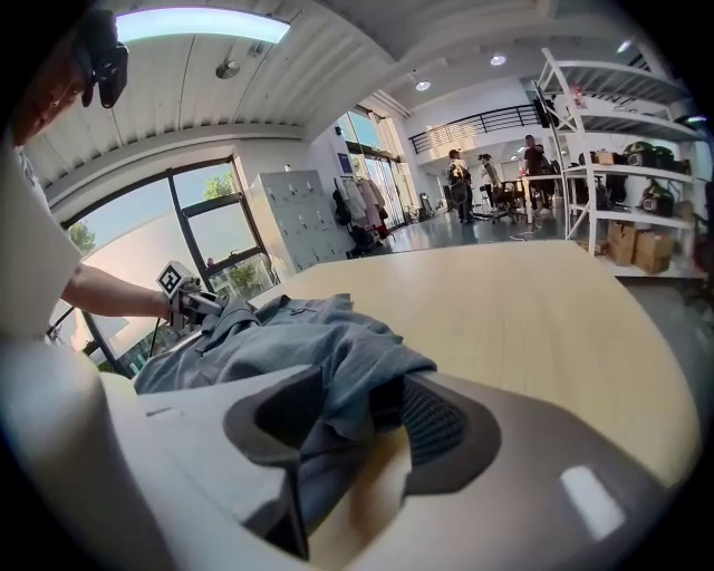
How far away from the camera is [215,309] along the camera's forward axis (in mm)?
328

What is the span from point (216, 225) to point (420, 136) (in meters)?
7.056

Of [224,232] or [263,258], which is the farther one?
[263,258]

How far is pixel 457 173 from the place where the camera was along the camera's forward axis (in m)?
2.667

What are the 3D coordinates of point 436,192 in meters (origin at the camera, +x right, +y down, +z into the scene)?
(2.816, -3.372, 5.279)

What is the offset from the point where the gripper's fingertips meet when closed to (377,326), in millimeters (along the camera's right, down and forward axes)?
(31, -3, 97)

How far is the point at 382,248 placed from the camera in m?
3.255

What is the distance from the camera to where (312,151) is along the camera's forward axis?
2531mm

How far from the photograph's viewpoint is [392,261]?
0.505 meters

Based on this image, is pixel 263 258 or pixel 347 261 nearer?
pixel 347 261

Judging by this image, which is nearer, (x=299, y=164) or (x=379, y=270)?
(x=379, y=270)

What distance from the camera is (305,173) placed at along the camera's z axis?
6.599ft

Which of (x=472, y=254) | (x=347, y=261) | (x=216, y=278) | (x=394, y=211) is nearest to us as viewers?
(x=472, y=254)

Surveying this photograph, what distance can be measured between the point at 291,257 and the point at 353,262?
151.8 centimetres

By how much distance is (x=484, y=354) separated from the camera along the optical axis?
131 mm

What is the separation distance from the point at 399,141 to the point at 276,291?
6.842m

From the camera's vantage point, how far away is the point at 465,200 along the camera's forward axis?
2.735 meters

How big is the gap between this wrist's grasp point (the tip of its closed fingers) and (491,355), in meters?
0.133

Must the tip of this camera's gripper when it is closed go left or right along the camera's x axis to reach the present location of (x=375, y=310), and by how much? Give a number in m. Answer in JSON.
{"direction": "right", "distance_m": 0.035}

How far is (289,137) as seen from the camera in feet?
7.060

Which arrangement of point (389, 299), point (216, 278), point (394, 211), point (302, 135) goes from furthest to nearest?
point (394, 211) → point (302, 135) → point (216, 278) → point (389, 299)

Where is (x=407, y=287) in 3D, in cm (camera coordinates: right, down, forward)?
(9.5, 0.2, 31.7)

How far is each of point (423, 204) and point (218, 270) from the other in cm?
569.7

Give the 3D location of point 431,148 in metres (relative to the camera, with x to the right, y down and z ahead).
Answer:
(2.629, -4.965, 4.805)

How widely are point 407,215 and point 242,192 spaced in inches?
182.72

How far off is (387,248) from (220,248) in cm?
276.7
